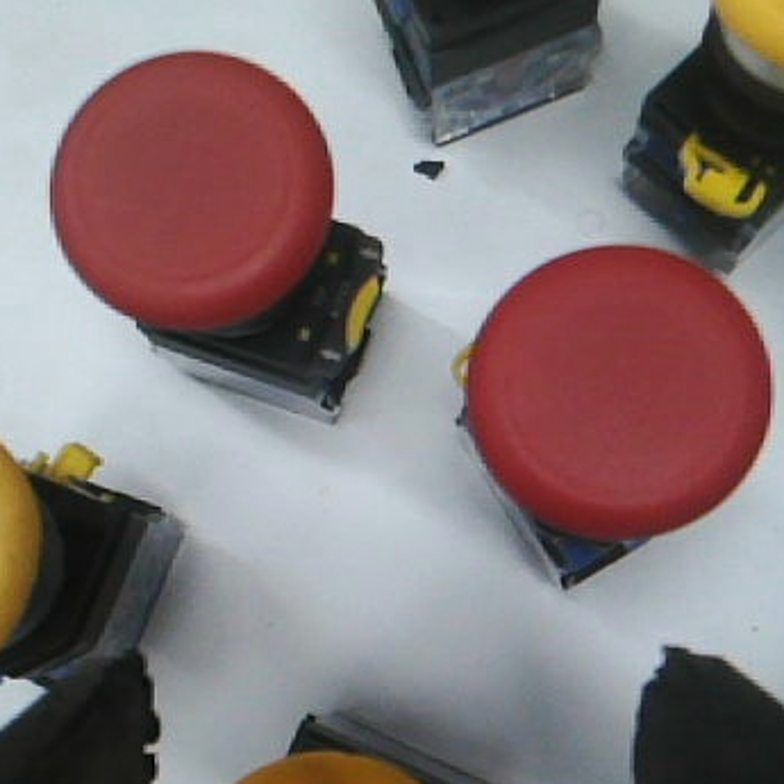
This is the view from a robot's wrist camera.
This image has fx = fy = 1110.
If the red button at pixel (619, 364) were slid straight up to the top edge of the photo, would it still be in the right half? yes
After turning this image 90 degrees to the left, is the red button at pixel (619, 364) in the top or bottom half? top
